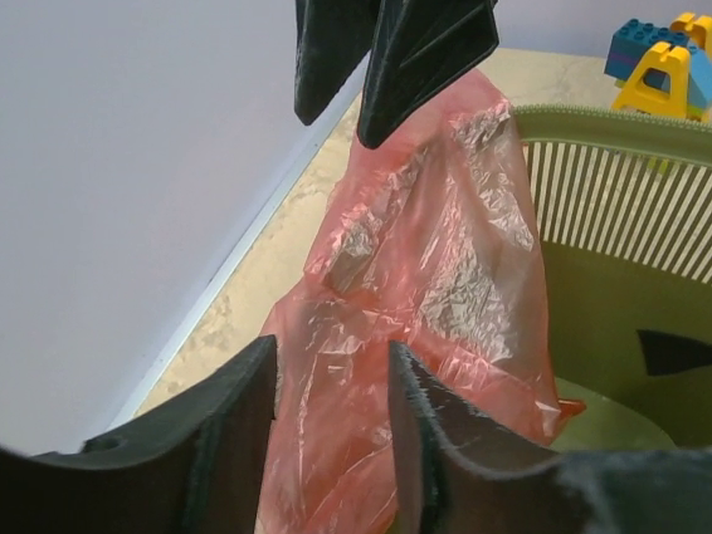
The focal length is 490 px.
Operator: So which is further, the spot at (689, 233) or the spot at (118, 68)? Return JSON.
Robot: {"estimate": "spot at (118, 68)"}
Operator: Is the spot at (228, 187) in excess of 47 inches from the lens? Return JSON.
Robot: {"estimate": false}
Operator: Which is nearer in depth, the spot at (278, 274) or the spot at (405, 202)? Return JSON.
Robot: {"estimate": "spot at (405, 202)"}
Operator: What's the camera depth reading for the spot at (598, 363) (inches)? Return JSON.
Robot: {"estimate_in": 16.0}
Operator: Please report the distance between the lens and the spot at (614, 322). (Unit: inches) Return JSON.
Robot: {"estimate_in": 13.9}
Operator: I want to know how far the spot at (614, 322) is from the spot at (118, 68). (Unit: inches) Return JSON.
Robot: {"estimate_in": 19.1}
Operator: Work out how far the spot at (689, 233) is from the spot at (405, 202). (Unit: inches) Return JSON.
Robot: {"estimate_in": 6.4}
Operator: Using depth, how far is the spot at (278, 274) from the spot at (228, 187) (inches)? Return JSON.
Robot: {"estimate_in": 5.3}
